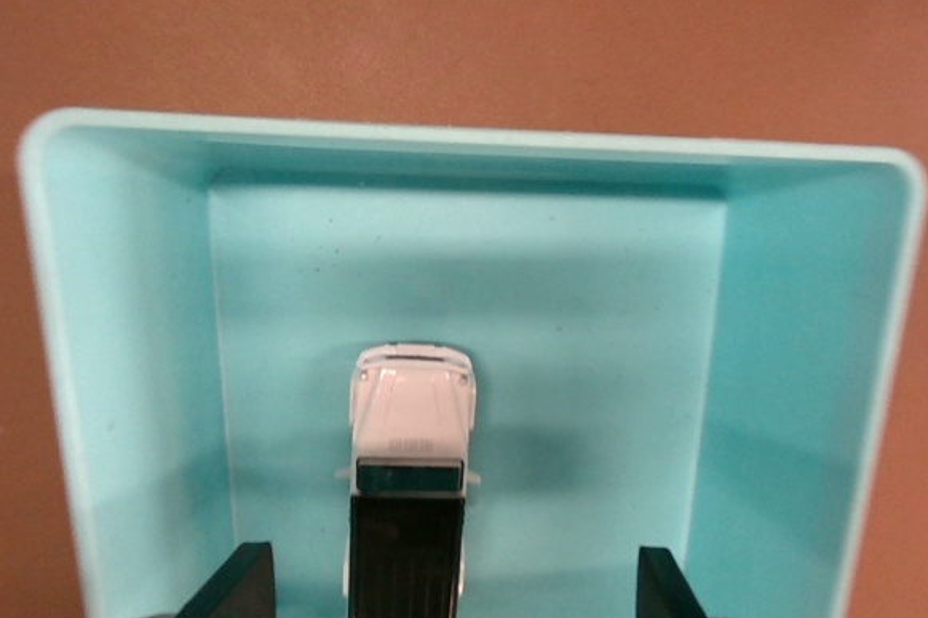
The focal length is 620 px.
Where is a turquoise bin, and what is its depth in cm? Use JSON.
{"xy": [674, 310], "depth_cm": 28.2}
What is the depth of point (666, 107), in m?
0.260
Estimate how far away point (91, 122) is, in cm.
14.4
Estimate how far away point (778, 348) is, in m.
0.239
